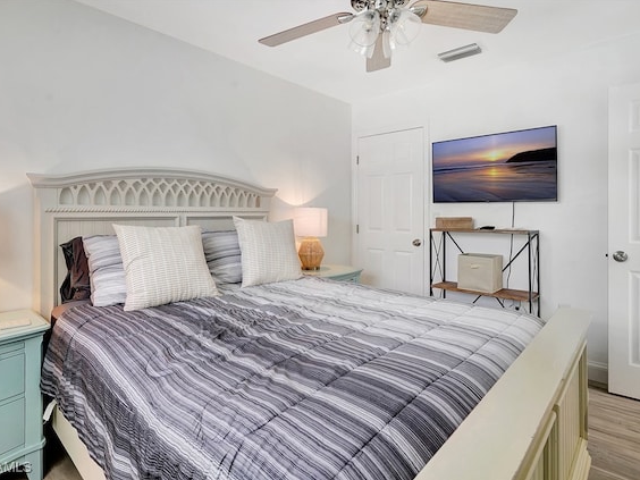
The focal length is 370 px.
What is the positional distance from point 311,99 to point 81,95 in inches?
83.6

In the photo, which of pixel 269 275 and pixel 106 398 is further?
pixel 269 275

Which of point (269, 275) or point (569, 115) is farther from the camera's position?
point (569, 115)

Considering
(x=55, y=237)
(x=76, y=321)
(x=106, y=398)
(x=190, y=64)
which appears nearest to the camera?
(x=106, y=398)

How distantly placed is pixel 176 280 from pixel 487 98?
3013 mm

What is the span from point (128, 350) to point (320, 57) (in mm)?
2588

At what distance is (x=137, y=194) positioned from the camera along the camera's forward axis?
241 cm

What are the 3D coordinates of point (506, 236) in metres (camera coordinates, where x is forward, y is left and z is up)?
(3.26, -1.62, 0.03)

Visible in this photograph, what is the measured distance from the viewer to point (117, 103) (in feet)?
7.85

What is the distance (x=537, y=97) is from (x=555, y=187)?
0.77 meters

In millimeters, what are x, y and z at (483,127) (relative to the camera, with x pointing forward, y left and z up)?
(3341, -1463, 1003)

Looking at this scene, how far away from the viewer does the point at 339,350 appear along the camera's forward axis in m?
1.25

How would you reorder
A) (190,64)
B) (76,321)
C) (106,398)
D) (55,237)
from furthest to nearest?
(190,64) → (55,237) → (76,321) → (106,398)

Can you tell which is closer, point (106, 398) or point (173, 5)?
point (106, 398)

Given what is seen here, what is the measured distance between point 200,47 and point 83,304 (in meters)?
2.03

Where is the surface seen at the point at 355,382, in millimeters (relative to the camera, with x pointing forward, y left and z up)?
(1003, -96, -384)

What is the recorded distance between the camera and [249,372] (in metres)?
1.08

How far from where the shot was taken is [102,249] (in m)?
1.99

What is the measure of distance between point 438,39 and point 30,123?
268cm

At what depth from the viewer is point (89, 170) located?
7.15ft

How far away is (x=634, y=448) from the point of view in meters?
2.01

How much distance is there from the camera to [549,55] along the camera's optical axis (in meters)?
2.95

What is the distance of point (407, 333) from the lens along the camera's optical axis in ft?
4.74
